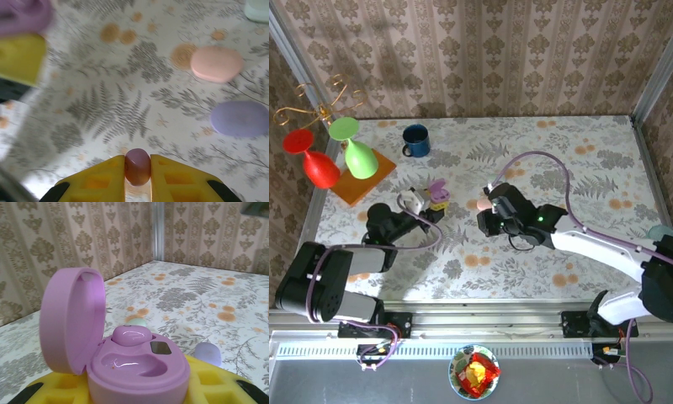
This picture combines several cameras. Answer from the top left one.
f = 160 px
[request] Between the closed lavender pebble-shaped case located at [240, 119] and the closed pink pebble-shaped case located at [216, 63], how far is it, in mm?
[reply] About 70 mm.
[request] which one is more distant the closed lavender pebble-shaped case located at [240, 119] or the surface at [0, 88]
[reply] The closed lavender pebble-shaped case located at [240, 119].
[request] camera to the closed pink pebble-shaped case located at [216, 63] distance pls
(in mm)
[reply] About 199 mm.
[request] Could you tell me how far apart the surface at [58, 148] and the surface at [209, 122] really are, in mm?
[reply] About 251 mm.
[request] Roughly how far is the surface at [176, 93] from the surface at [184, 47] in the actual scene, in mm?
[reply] About 73 mm.
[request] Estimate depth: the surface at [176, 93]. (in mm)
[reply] About 235 mm.
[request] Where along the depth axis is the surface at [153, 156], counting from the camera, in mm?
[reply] About 86 mm.
